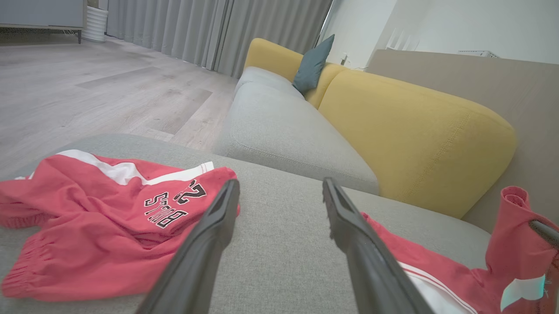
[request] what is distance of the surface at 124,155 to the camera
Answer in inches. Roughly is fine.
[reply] roughly 13 inches
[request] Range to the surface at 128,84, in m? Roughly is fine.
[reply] roughly 1.60 metres
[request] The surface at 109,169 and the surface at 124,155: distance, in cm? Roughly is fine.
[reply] roughly 10 centimetres
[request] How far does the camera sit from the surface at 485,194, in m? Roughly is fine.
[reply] roughly 0.73 metres
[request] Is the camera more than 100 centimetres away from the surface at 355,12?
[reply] yes
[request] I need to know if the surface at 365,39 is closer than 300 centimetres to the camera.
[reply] yes
